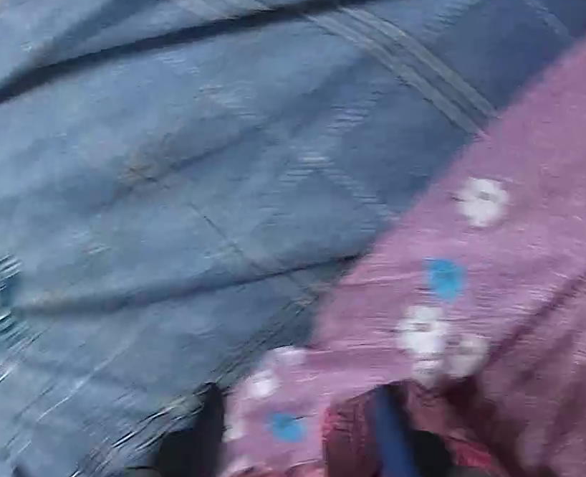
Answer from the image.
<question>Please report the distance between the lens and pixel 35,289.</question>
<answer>about 319 millimeters</answer>
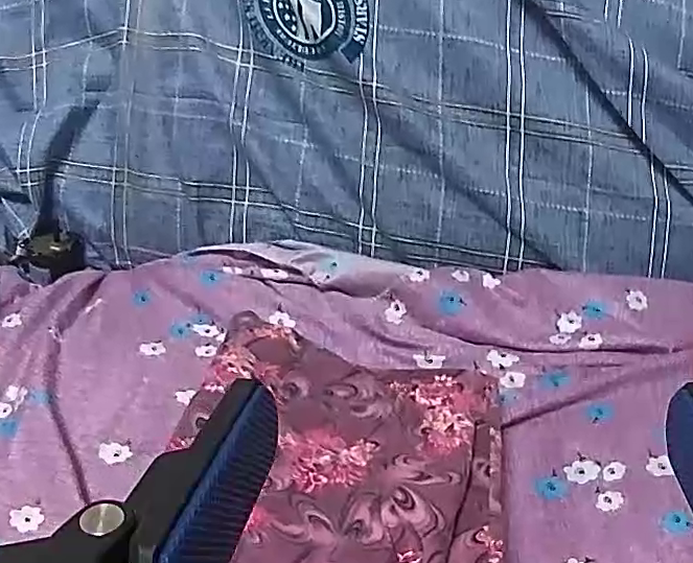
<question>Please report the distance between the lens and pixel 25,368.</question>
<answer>about 508 millimeters</answer>
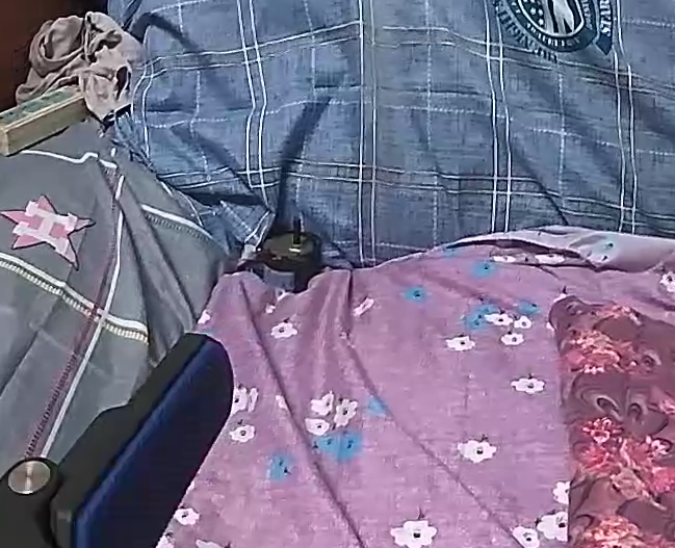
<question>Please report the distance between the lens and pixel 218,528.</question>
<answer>about 403 millimeters</answer>
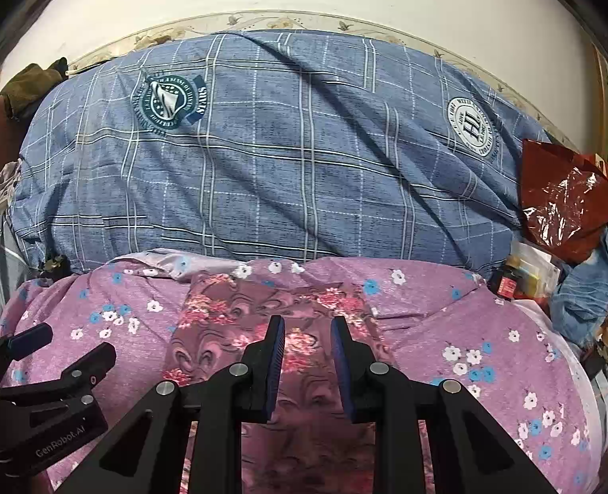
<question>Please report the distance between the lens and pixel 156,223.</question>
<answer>about 317 millimeters</answer>
